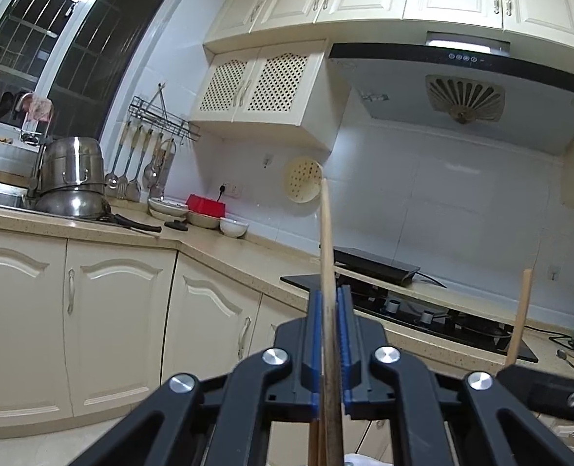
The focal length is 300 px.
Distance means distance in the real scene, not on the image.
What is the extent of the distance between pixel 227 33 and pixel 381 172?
109.0cm

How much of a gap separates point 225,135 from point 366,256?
3.719 ft

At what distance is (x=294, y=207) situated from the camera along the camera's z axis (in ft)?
4.871

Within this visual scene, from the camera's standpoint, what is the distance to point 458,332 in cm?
68.7

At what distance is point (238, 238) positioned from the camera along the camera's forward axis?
1.565 m

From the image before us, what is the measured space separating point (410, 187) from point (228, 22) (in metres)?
1.297

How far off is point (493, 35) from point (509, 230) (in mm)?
759

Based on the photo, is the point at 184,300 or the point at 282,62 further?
the point at 282,62

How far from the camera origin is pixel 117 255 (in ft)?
2.778

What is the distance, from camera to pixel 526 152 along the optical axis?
0.917m

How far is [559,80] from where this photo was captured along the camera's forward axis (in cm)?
48.2

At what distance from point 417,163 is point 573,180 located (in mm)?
684

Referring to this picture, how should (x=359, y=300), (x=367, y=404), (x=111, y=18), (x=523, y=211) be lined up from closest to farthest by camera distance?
(x=367, y=404), (x=359, y=300), (x=523, y=211), (x=111, y=18)

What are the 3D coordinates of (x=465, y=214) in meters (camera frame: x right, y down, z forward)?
(0.717, -0.071, 1.057)

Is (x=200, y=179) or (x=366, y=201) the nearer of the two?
(x=366, y=201)

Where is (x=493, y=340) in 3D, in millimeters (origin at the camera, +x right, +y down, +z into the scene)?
(561, 310, 649)

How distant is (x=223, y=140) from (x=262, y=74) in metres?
0.600

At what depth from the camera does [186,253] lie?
3.347 ft

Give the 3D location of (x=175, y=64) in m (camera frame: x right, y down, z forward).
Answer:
(-0.626, -0.885, 1.345)

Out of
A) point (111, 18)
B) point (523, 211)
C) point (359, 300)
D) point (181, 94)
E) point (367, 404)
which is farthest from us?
point (181, 94)

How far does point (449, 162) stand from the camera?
1.105m

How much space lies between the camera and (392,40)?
0.951 m

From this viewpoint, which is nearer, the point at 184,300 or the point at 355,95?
the point at 184,300
